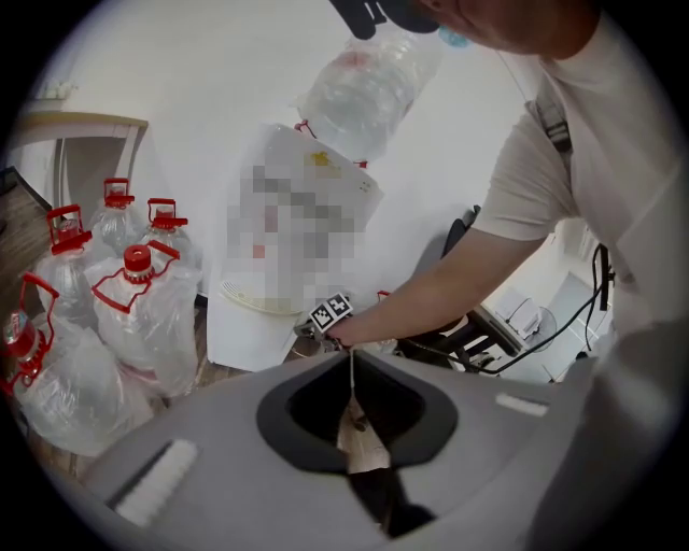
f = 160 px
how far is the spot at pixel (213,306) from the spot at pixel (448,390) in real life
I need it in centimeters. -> 53.8
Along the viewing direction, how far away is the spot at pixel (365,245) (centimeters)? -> 72.1
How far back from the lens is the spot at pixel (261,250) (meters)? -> 0.369
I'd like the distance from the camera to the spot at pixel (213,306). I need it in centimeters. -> 38.4
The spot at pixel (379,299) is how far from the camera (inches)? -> 27.7
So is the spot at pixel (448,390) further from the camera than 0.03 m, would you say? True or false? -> True
